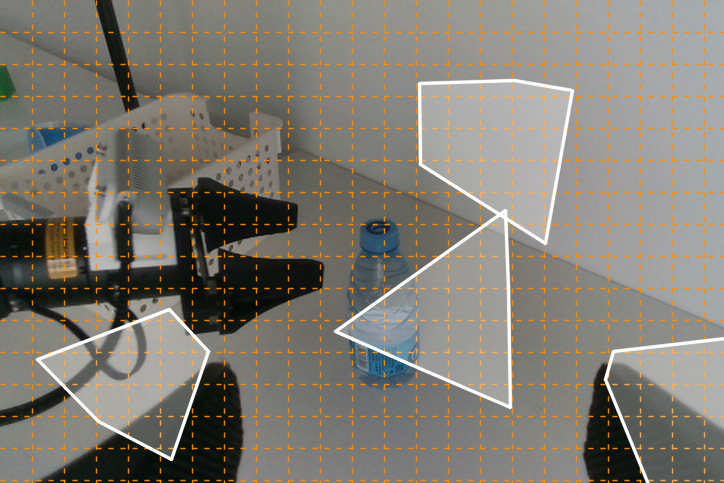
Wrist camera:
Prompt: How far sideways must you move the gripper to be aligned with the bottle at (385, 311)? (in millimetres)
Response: left by 6

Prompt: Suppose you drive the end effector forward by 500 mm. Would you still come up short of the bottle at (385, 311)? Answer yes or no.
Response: no

